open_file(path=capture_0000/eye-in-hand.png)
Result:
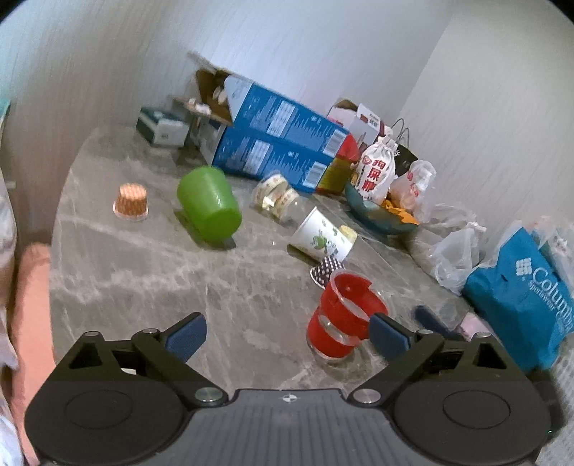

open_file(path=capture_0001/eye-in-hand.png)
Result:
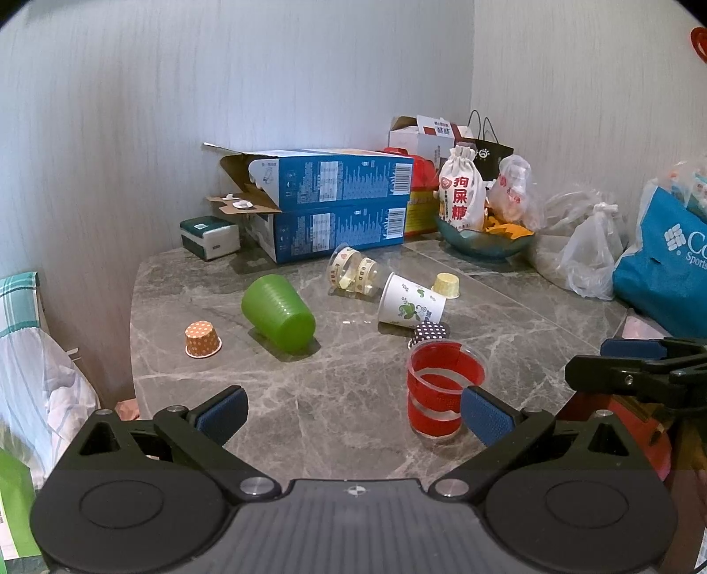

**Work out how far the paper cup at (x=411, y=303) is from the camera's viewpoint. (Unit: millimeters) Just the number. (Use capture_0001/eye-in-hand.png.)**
416

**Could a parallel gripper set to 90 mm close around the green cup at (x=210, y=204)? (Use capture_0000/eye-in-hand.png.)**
yes

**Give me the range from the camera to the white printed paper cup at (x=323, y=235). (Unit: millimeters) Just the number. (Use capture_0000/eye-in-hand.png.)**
383

